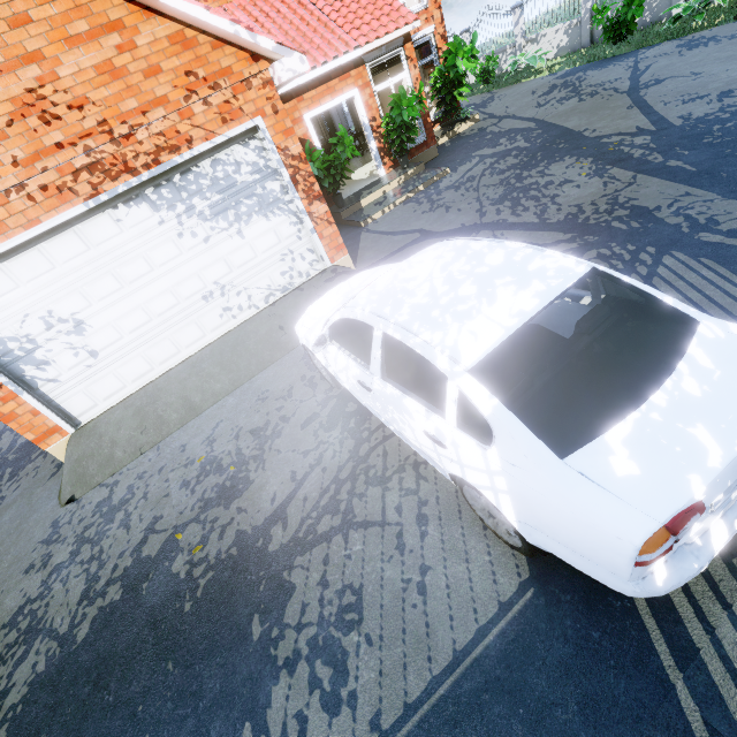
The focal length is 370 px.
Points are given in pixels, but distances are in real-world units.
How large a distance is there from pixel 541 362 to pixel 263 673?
2.85m

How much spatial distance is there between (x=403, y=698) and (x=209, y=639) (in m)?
1.63

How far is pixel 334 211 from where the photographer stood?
10.1 m

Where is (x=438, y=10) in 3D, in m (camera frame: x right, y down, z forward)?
(2.31, -11.86, 12.22)

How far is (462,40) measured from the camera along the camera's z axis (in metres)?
12.2

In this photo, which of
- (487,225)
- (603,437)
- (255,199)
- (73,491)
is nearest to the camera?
(603,437)

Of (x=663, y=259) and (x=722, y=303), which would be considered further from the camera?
(x=663, y=259)

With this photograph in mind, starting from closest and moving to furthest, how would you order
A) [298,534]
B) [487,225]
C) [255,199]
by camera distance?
[298,534]
[255,199]
[487,225]

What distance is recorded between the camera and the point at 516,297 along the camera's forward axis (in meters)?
2.33

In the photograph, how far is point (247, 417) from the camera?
4965mm

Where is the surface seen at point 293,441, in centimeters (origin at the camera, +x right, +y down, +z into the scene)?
(-87, 84, 426)

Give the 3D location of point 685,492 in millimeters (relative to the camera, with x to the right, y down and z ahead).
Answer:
(1328, 518, 1542)

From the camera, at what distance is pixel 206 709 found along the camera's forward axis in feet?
8.33

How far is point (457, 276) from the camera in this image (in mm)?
2668

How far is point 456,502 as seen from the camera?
9.75 feet

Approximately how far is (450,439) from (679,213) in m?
4.90

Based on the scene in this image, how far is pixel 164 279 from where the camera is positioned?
19.1 feet

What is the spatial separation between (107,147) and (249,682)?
6161 mm

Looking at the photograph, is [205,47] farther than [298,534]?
Yes

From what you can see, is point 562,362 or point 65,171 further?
point 65,171

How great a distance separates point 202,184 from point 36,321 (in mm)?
3072

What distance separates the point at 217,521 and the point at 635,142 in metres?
9.29

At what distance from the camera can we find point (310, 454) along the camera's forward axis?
4.00 meters
